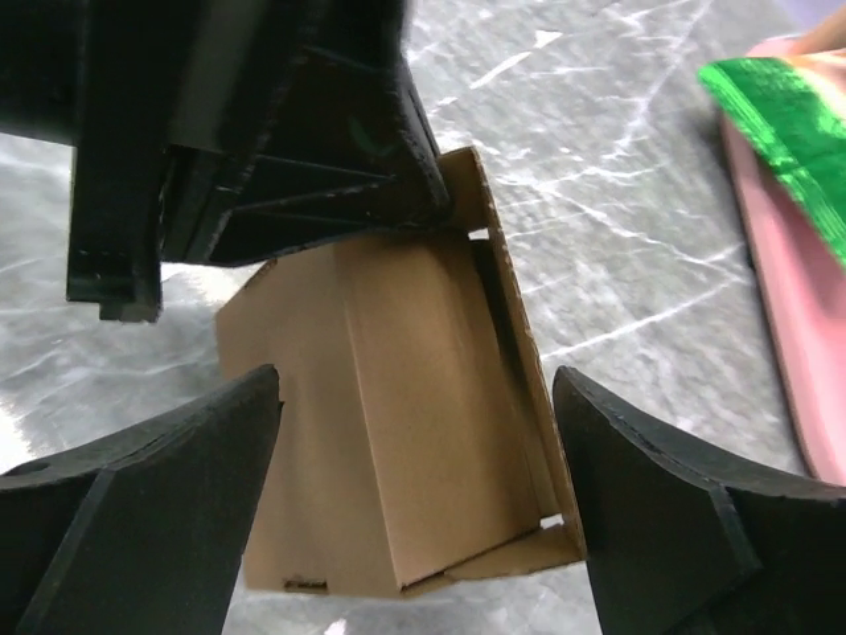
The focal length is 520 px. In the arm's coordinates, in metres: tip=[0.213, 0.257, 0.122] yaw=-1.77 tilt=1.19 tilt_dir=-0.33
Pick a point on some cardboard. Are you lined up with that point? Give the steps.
Cardboard: pixel (418, 475)
Where the gripper would land if lowered vertically: (410, 381)
Offset right in the image ≈ 0.002 m
Offset up in the image ≈ -0.026 m
Image right, in the arm's axes = (cos(yaw), sin(yaw)) = (cos(-1.77), sin(-1.77)) = (-0.198, -0.980)
Image up, in the arm's axes = (-sin(yaw), cos(yaw)) = (0.980, -0.198)
Move = offset right × image right + offset up × image up = 0.002 × (-0.198, -0.980) + (-0.026) × (0.980, -0.198) = (-0.026, 0.003) m
Target = tip + move = (0.213, 0.257) + (-0.026, 0.003) = (0.187, 0.260) m
Distance to move = √((-0.026)² + 0.003²) = 0.026 m
Lined up (within 0.02 m)? 0.026 ≥ 0.02, so no
